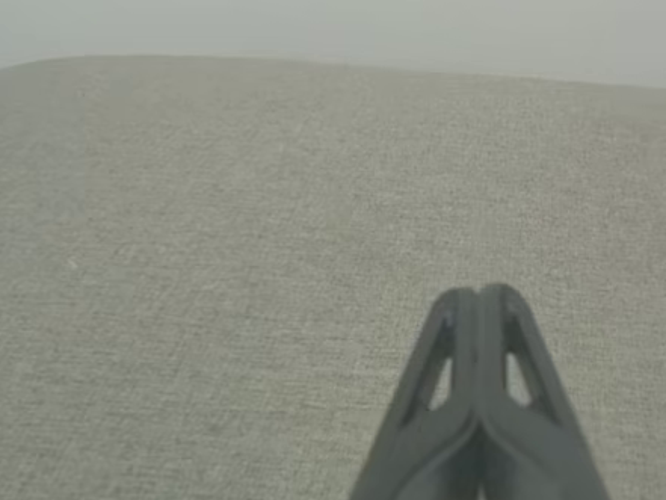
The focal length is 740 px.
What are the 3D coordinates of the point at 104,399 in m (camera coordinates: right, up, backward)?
(-0.070, -0.047, -0.257)

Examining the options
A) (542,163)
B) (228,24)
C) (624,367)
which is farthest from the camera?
(228,24)

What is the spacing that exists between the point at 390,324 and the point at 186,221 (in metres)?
0.111

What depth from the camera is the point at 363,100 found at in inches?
17.72

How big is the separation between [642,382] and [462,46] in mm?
484

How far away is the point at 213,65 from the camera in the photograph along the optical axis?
51.8 centimetres

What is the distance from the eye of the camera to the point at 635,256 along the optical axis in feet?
0.932

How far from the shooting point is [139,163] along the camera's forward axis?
387 mm

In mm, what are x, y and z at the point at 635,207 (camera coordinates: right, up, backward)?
(135, 19, -315)

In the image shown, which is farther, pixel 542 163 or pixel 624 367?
pixel 542 163

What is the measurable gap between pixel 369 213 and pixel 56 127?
0.200m

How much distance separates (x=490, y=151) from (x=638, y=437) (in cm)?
18.9

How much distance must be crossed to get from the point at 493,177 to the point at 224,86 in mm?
201

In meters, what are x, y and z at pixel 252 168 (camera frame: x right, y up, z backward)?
(-0.036, 0.039, -0.371)

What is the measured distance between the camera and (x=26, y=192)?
374mm

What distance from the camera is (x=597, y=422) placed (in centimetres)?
22.1

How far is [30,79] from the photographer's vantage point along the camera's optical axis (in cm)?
52.2

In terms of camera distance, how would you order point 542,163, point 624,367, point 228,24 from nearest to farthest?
point 624,367, point 542,163, point 228,24

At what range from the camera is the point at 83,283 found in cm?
30.8

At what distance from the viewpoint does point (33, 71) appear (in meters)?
0.543

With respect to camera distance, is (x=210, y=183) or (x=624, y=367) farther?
(x=210, y=183)

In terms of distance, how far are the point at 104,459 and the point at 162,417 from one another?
0.020 metres
